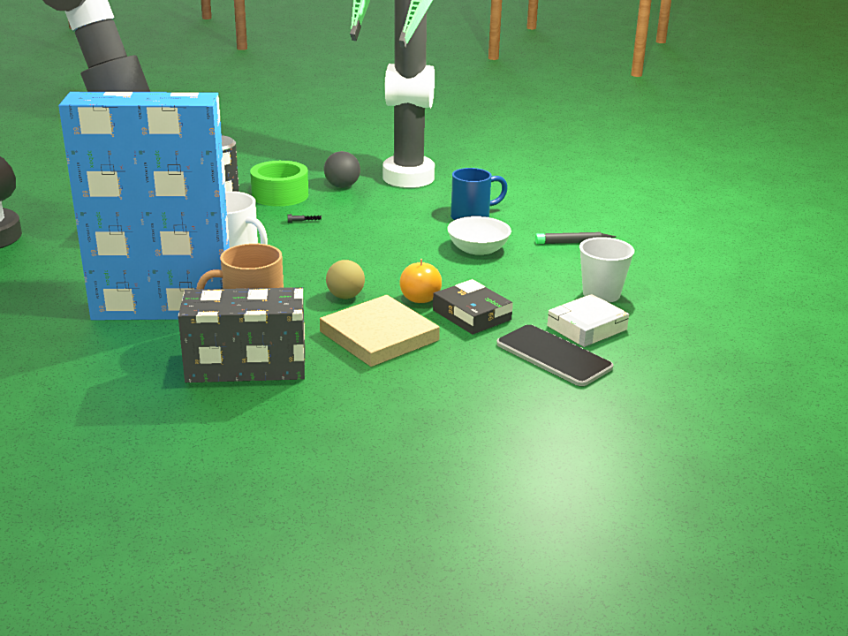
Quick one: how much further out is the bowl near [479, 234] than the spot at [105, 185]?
36 cm.
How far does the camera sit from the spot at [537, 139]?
218 cm.
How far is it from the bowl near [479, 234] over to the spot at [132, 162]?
60 cm.
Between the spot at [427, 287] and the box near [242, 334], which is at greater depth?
The spot at [427, 287].
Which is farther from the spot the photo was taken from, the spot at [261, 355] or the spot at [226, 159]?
The spot at [226, 159].
